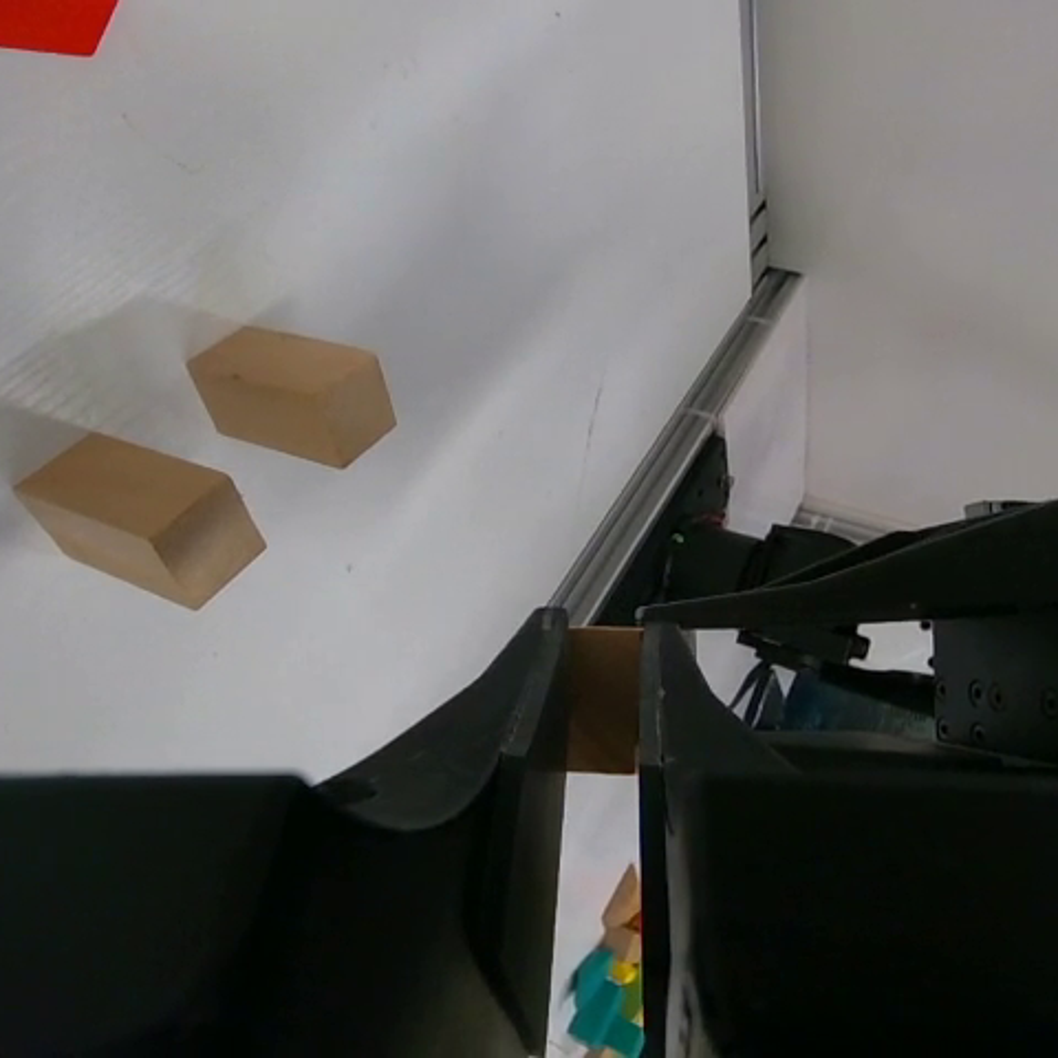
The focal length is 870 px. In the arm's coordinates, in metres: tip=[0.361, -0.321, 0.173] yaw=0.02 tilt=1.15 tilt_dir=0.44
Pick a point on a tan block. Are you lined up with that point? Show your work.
Tan block: pixel (157, 519)
Where the gripper would land if it went straight down: (144, 494)
Offset right in the image ~ -0.003 m
Offset up in the image ~ -0.003 m
Image right, in the arm's axes = (cos(yaw), sin(yaw)) = (cos(0.02), sin(0.02)) = (1.000, 0.020)
Image up, in the arm's axes = (-sin(yaw), cos(yaw)) = (-0.020, 1.000)
Move = offset right * image right + offset up * image up = -0.003 * (1.000, 0.020) + (-0.003) * (-0.020, 1.000) = (-0.003, -0.003) m
New position = tip + move = (0.361, -0.321) + (-0.003, -0.003) = (0.358, -0.324) m
Length of the move = sqrt((-0.003)**2 + (-0.003)**2) = 0.004 m
Lined up (within 0.02 m)? 0.004 < 0.02, so yes
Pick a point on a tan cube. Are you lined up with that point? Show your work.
Tan cube: pixel (294, 395)
Where the gripper would land if it went straight down: (144, 494)
Offset right in the image ~ 0.045 m
Offset up in the image ~ 0.010 m
Image right, in the arm's axes = (cos(yaw), sin(yaw)) = (cos(0.02), sin(0.02)) = (1.000, 0.020)
Image up, in the arm's axes = (-sin(yaw), cos(yaw)) = (-0.020, 1.000)
Move = offset right * image right + offset up * image up = 0.045 * (1.000, 0.020) + 0.010 * (-0.020, 1.000) = (0.045, 0.011) m
New position = tip + move = (0.361, -0.321) + (0.045, 0.011) = (0.406, -0.310) m
Length of the move = sqrt(0.045**2 + 0.011**2) = 0.046 m
Lined up (within 0.02 m)? 0.046 >= 0.02, so no
